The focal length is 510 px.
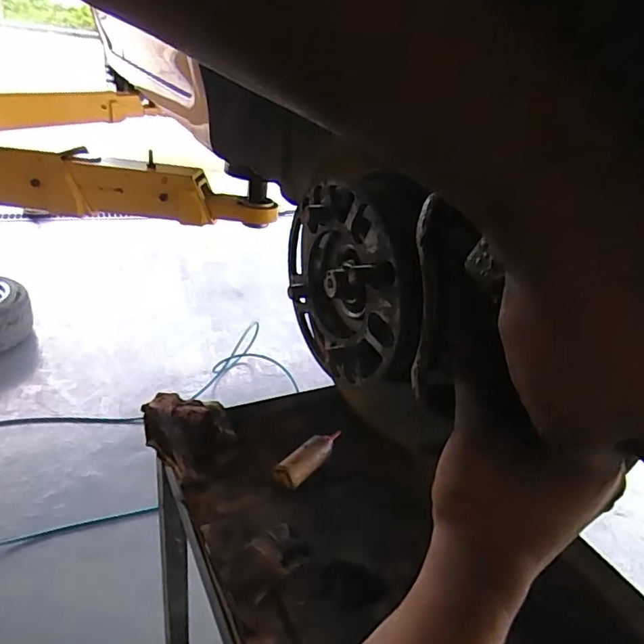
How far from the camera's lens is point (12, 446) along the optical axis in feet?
5.82

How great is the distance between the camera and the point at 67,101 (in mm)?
1518

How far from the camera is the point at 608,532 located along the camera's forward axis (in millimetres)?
1645

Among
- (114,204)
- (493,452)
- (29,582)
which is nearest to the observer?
(493,452)

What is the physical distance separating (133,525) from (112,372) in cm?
82.3

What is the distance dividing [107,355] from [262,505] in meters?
1.73

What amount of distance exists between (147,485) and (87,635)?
457mm

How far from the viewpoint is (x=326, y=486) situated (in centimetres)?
74.6

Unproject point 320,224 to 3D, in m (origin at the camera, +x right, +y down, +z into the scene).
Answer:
(-0.001, -0.069, 0.358)

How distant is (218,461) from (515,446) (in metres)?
0.62

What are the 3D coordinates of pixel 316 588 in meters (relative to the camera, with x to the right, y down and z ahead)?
(-0.007, 0.328, 0.628)

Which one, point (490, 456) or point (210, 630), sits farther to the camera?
point (210, 630)

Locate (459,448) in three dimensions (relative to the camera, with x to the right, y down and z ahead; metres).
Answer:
(0.069, 0.064, 0.256)

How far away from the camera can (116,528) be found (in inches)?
58.84

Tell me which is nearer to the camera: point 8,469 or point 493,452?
point 493,452

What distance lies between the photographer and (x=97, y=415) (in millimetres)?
1916

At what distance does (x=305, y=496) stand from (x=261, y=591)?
0.526ft

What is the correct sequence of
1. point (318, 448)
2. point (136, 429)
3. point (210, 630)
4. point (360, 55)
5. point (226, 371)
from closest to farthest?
point (360, 55)
point (318, 448)
point (210, 630)
point (136, 429)
point (226, 371)

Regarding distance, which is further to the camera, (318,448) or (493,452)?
(318,448)

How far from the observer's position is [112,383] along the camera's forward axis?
2108 millimetres

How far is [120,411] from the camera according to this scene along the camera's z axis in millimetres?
1944

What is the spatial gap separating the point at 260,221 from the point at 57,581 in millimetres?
1162

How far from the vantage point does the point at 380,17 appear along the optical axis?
174 mm
